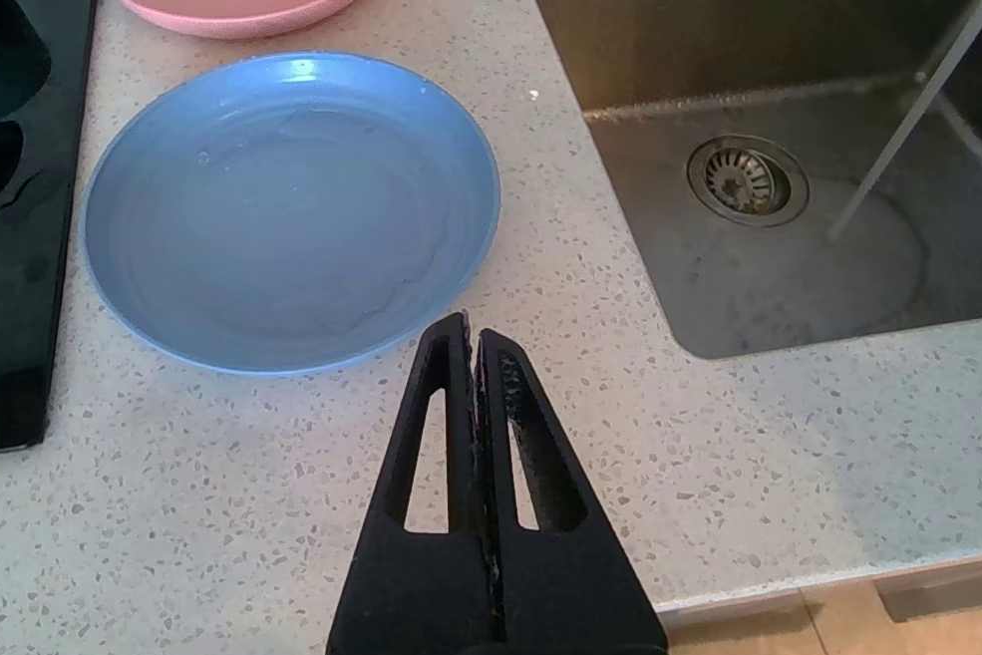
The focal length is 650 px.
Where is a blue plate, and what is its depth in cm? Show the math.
Position in the image: (286, 208)
Edges: (88, 267), (494, 160)
Apparent size = sqrt((494 - 88)^2 + (267 - 160)^2) = 420 px
Physical size: about 21.2 cm
Depth = focal length * physical size / apparent size = 650 * 21.2 / 420 = 32.8 cm
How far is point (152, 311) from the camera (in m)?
0.315
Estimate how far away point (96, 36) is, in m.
0.438
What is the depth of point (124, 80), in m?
0.415
